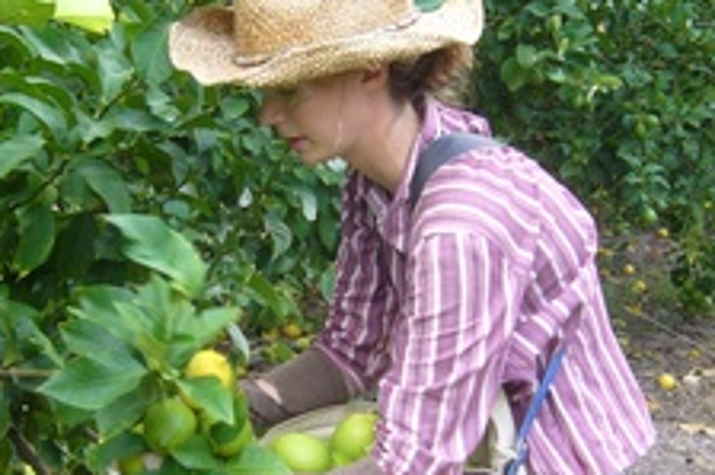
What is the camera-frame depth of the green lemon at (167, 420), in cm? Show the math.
Opposite edges: (144, 437), (194, 409)
True size across the view ~ 6.5 cm
Size in the image = sqrt((194 - 144)**2 + (437 - 409)**2) = 57 px
Focal length ~ 1420 px
Distance = focal length * true size / size in the image = 1420 * 6.5 / 57 = 161.9 cm
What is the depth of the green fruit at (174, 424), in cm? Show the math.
Opposite edges: (144, 437), (194, 409)
True size across the view ~ 6.5 cm
Size in the image = sqrt((194 - 144)**2 + (437 - 409)**2) = 57 px
Distance = focal length * true size / size in the image = 1420 * 6.5 / 57 = 161.9 cm
